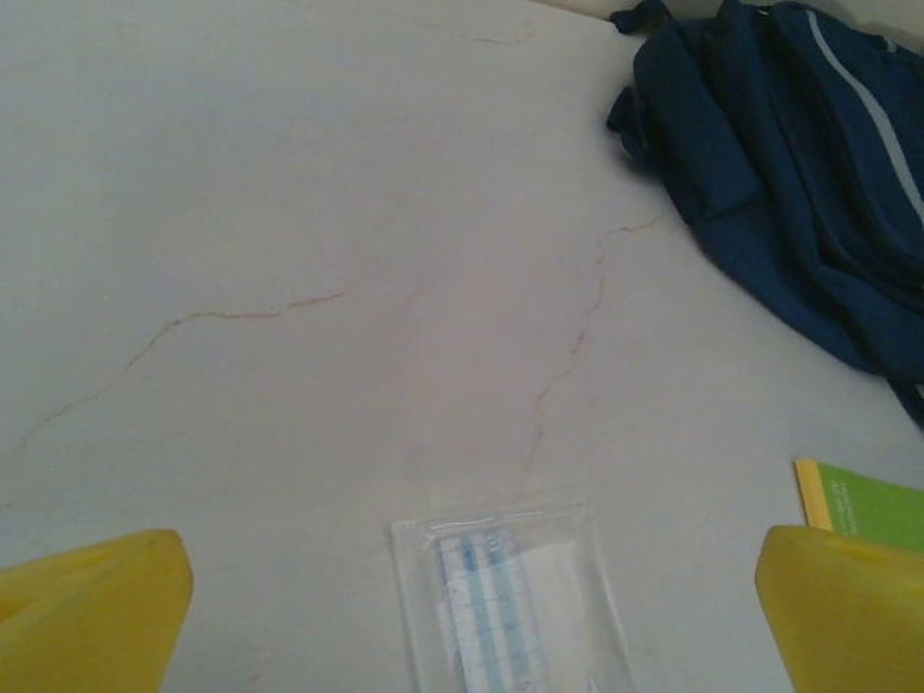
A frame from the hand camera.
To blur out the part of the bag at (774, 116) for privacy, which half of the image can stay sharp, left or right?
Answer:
left
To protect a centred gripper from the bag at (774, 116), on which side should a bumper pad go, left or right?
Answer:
right
